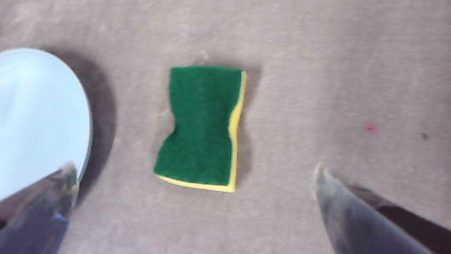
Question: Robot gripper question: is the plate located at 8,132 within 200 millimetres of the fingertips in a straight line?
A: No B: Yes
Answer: A: No

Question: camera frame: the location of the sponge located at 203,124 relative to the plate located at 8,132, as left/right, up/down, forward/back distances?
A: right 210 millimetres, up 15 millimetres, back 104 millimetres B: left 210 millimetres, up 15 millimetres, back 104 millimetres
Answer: A: right 210 millimetres, up 15 millimetres, back 104 millimetres

